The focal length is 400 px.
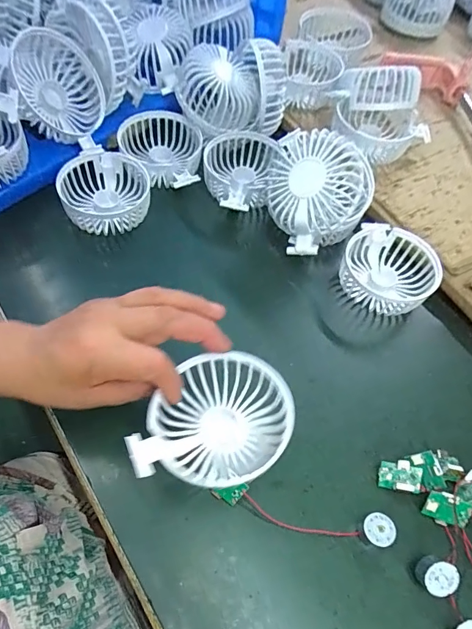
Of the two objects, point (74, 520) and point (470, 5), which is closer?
point (74, 520)

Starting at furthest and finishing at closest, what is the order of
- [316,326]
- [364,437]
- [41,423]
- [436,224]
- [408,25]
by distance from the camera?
[41,423] > [408,25] > [436,224] > [316,326] > [364,437]

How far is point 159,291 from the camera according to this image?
257 mm

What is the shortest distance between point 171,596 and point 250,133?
473 mm

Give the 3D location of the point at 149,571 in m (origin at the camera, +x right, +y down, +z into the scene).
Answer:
(-0.061, 0.182, 0.242)

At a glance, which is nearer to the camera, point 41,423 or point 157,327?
point 157,327

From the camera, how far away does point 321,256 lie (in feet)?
1.503

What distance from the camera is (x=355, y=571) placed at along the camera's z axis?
0.854 ft

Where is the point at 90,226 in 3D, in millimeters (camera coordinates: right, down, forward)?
(-147, -79, 414)

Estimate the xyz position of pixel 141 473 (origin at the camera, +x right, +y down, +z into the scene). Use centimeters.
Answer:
(-6.1, 10.3, 23.4)

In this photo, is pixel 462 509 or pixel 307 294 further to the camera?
pixel 307 294

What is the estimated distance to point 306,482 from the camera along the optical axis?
29.7cm

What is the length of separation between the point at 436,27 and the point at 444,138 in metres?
0.214

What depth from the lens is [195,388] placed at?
281 millimetres

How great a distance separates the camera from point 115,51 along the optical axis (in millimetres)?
446

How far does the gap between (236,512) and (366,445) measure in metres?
0.128

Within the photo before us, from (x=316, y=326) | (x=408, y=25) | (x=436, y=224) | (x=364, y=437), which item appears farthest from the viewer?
(x=408, y=25)

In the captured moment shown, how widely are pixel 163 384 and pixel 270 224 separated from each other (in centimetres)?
27.1

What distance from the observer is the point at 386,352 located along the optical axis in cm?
40.1

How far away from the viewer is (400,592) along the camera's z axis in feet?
0.840

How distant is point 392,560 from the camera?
10.53 inches

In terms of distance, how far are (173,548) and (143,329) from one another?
0.160 meters

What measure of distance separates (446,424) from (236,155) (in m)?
0.375
